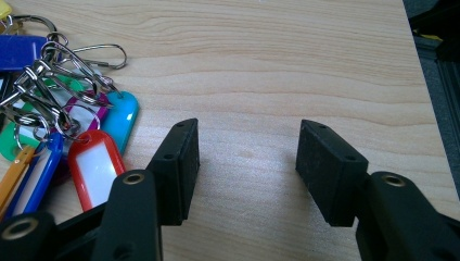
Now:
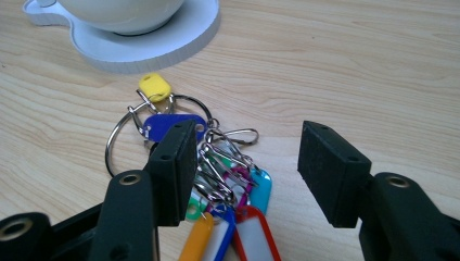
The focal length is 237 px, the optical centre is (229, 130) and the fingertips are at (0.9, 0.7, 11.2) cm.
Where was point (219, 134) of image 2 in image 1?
[64, 52]
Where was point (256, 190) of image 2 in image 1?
[114, 116]
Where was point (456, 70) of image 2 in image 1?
out of view
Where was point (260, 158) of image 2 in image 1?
[127, 81]
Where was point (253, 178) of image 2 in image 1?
[111, 102]
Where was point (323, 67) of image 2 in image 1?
out of view
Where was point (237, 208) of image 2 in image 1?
[76, 135]
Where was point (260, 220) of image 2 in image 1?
[108, 146]
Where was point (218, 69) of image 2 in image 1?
out of view
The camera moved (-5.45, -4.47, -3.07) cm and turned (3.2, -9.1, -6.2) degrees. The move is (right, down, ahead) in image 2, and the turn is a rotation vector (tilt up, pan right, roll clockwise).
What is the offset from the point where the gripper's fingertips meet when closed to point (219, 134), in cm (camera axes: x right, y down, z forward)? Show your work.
Same point in image 1: (64, 52)
Lens distortion: small
Corrected for the turn = (64, 52) rotated by (-3.2, 9.1, 6.2) degrees = (124, 59)
Disparity in x = 124 − 219 = -95 px
Pixels from centre = 124 − 229 = -105 px
Depth = (focal length × move right − pixels from centre × move ahead) / disparity = (237 × (-5.45) − (-105) × (-3.07)) / (-95) = (-1291.65 − 322.35) / (-95) = -1614 / (-95) = 17.0 cm
Right of the camera = (x − centre x) × depth / focal length = (219 − 229) × 17.0 / 237 = -0.7 cm
Down from the camera = (y − centre y) × depth / focal length = (134 − 130) × 17.0 / 237 = 0.3 cm
From the fingertips = (right, down, depth) − fingertips = (-0.7, 0.3, 17.0) − (0.9, 0.7, 11.2) = (-1.6, -0.4, 5.8) cm
Is that point where the fingertips would close? no
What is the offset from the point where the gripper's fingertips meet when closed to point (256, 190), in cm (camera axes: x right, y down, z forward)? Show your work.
Same point in image 1: (114, 116)
Lens distortion: small
Corrected for the turn = (114, 116) rotated by (-3.2, 9.1, 6.2) degrees = (159, 120)
Disparity in x = 159 − 256 = -97 px
Pixels from centre = 159 − 229 = -70 px
Depth = (focal length × move right − pixels from centre × move ahead) / disparity = (237 × (-5.45) − (-70) × (-3.07)) / (-97) = (-1291.65 − 214.9) / (-97) = -1506.55 / (-97) = 15.5 cm
Right of the camera = (x − centre x) × depth / focal length = (256 − 229) × 15.5 / 237 = 1.8 cm
Down from the camera = (y − centre y) × depth / focal length = (190 − 130) × 15.5 / 237 = 3.9 cm
From the fingertips = (right, down, depth) − fingertips = (1.8, 3.9, 15.5) − (0.9, 0.7, 11.2) = (0.9, 3.2, 4.3) cm
Is that point where the fingertips would close? no
